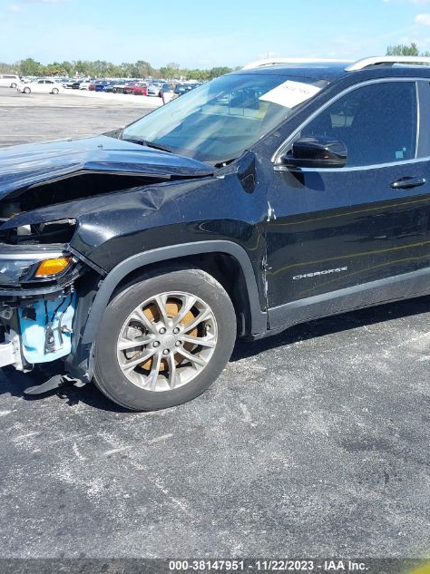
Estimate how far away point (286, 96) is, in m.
4.133
